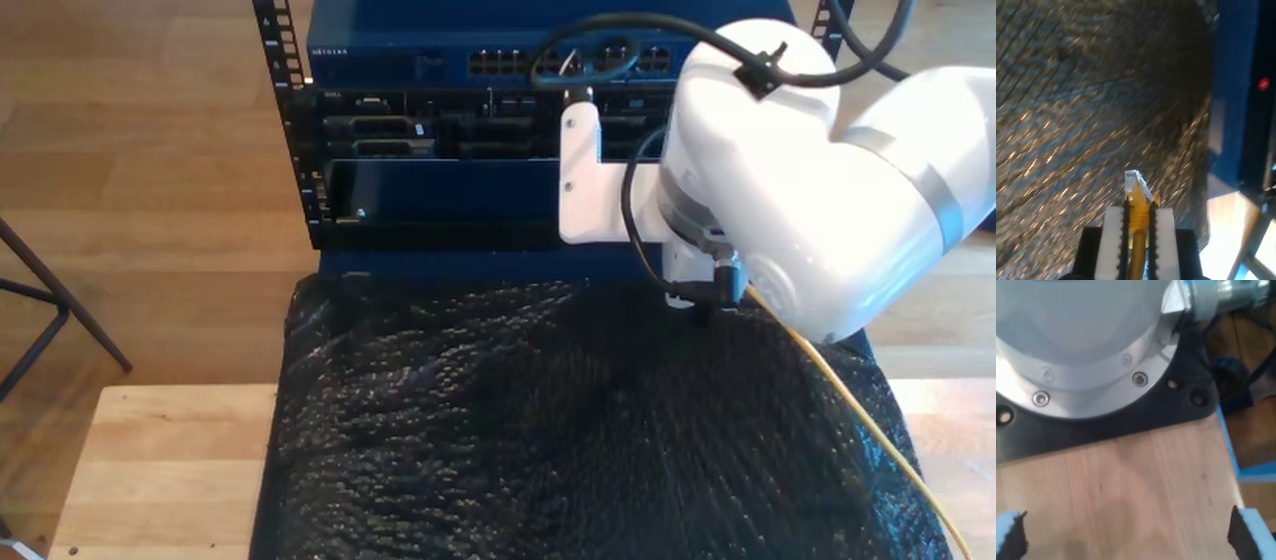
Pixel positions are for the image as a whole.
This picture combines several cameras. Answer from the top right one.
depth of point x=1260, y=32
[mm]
393 mm.
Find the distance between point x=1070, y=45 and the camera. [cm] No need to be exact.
27 cm.
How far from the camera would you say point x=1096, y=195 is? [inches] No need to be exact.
13 in.
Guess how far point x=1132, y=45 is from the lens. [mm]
291 mm.
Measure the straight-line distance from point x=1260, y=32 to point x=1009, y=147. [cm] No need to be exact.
29 cm.
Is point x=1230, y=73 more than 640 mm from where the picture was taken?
No.
